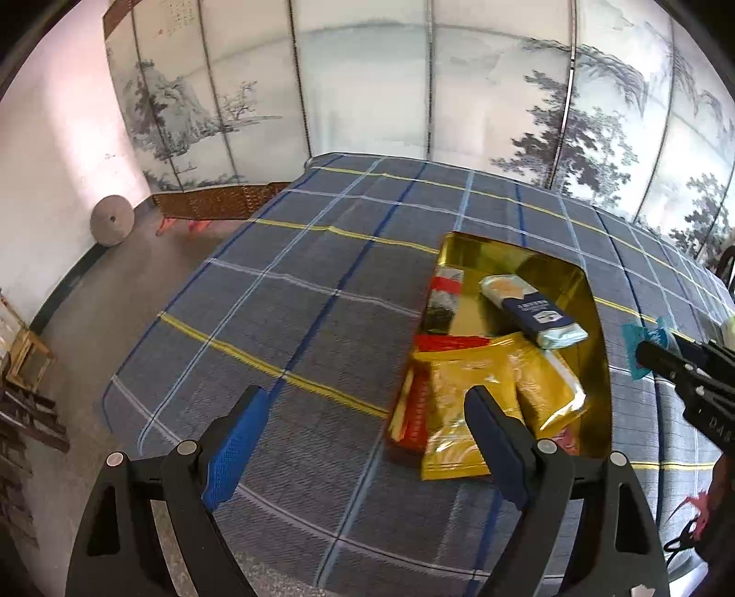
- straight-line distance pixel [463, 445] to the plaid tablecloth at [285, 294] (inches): 10
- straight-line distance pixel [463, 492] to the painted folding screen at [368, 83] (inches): 45
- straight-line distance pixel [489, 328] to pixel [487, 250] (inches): 4
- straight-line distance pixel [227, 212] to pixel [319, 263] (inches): 59
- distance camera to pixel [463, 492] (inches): 7
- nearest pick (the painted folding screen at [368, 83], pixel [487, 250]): pixel [487, 250]
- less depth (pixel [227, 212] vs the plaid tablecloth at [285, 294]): plaid tablecloth at [285, 294]
